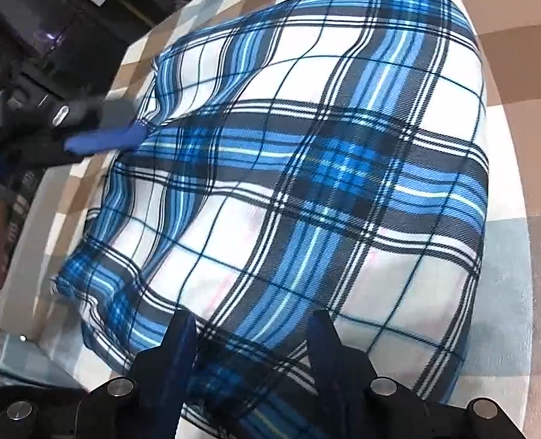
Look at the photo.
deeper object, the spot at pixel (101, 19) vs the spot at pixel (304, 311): The spot at pixel (101, 19).
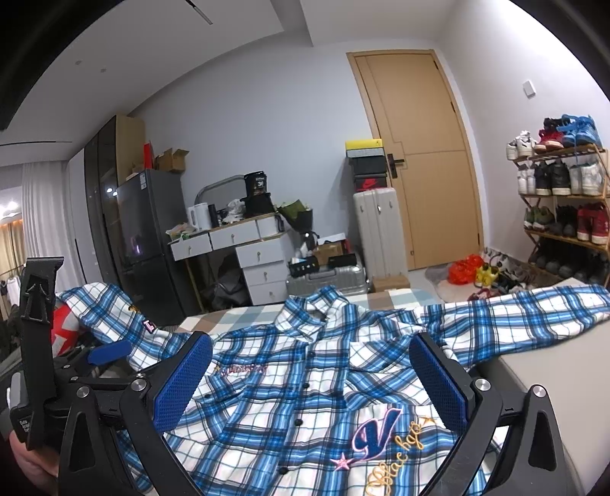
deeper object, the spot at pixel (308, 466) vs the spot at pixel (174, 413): The spot at pixel (308, 466).
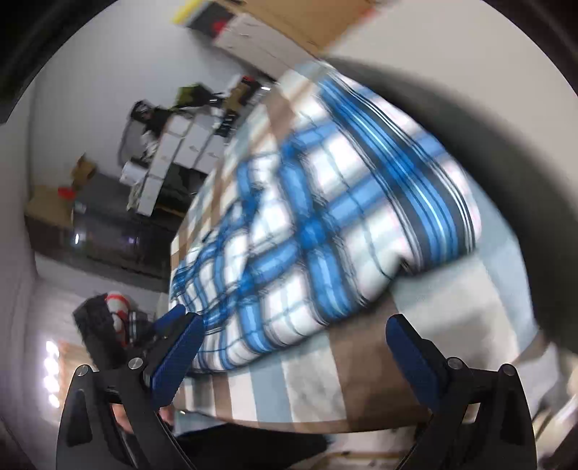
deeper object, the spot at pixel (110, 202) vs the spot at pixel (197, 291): The spot at pixel (110, 202).
